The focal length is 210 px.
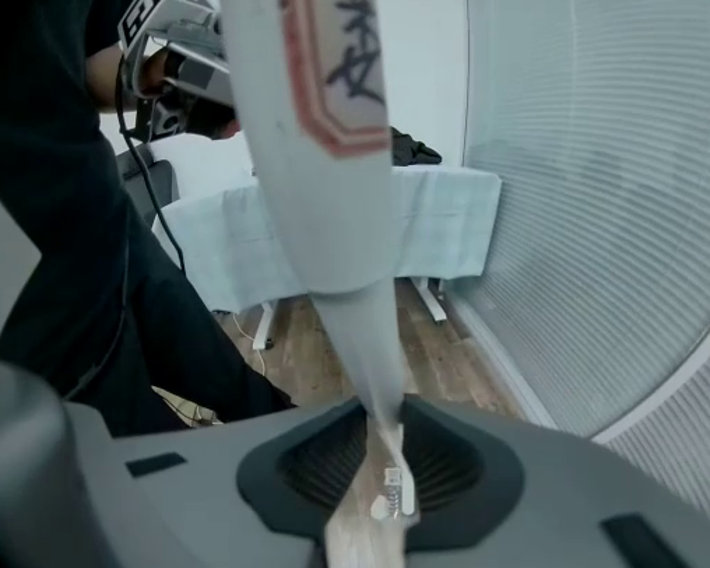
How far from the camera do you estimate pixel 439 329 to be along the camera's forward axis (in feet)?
3.475

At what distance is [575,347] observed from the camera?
1.375 ft

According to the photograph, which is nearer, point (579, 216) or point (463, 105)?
point (579, 216)

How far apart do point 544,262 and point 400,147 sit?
0.719 m

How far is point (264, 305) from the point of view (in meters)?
1.209

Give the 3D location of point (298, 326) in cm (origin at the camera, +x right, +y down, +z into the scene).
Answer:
(-31.9, 23.6, 116.7)

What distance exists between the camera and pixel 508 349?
758mm

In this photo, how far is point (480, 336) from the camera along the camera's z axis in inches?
36.56

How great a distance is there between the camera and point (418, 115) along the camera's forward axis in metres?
0.874

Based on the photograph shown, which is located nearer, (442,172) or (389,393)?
(389,393)

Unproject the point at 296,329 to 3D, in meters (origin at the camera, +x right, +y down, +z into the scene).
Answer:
(-0.323, 0.248, 1.152)

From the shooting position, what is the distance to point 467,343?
957 millimetres

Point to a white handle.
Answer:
(316,98)

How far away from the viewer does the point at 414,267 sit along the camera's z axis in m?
0.833

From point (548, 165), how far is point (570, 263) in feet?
1.017

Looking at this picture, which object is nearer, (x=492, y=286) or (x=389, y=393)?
(x=389, y=393)

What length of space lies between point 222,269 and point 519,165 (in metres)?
1.098

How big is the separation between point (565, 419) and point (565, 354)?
246 millimetres
